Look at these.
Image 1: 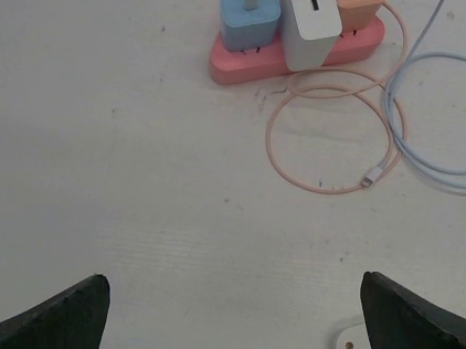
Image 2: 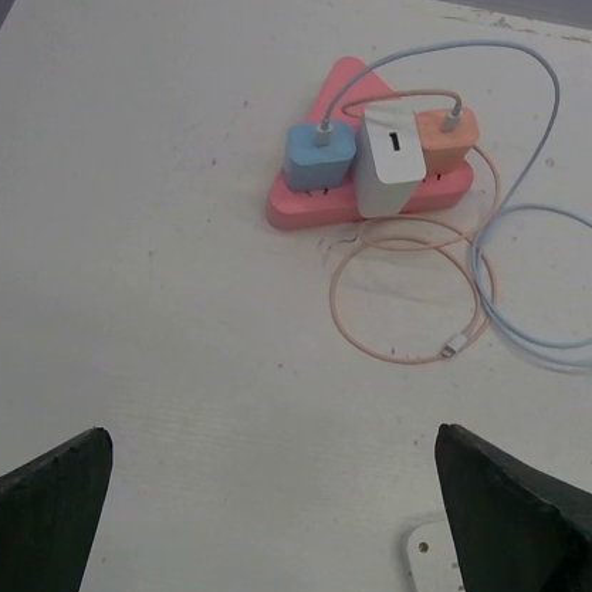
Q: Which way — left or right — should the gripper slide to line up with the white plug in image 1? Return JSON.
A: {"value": "right"}
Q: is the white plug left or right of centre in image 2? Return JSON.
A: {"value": "right"}
